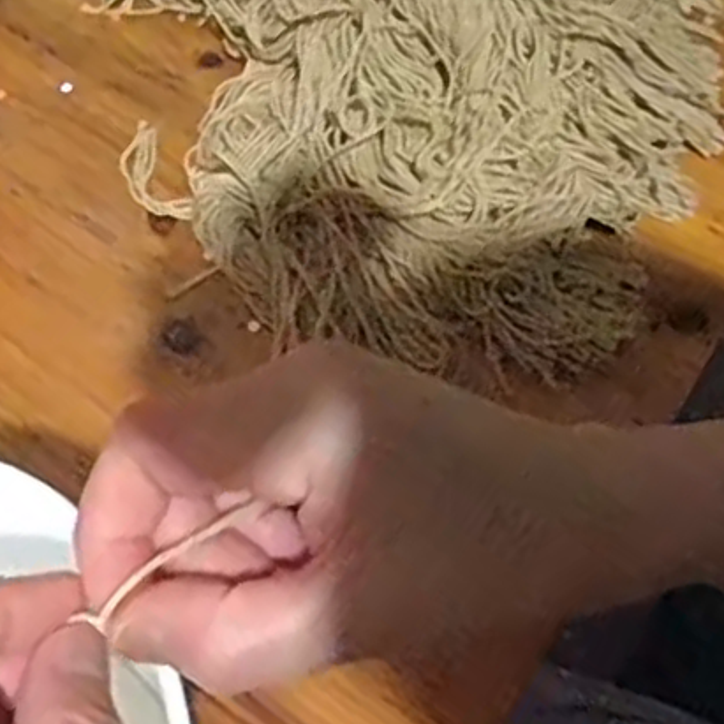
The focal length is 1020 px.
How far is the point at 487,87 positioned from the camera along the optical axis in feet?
1.338

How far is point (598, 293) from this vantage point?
41.8 centimetres

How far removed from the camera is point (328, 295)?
41.2 centimetres

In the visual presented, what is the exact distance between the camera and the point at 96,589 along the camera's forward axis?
231 mm

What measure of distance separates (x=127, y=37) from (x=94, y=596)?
1.114 feet

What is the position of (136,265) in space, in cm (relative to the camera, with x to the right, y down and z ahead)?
(-9.7, -4.2, 43.6)

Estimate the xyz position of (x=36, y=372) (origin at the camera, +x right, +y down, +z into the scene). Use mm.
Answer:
(-131, 3, 416)

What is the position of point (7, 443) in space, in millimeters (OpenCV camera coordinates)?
(-136, 29, 403)

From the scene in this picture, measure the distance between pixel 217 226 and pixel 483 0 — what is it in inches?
5.77

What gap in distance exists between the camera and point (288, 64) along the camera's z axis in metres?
0.439

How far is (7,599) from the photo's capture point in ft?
0.725

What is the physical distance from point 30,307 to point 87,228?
0.140ft

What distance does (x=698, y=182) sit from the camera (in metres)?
0.444

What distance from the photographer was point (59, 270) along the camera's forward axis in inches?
17.11

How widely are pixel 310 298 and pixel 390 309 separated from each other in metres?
0.032

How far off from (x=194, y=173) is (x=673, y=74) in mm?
214

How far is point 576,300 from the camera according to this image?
0.410 meters
